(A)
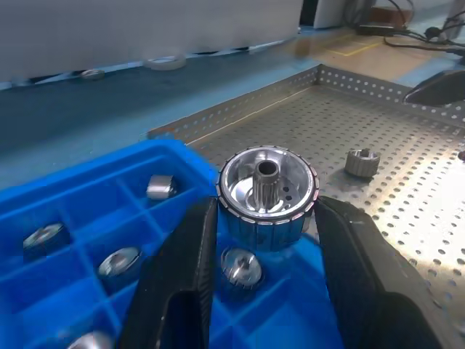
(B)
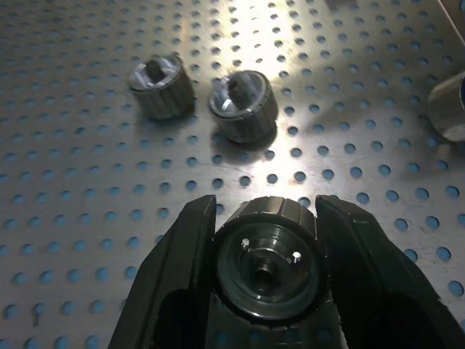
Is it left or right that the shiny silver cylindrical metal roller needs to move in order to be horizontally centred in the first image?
Left.
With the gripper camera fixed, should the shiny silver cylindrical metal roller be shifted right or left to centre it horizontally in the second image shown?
Right.
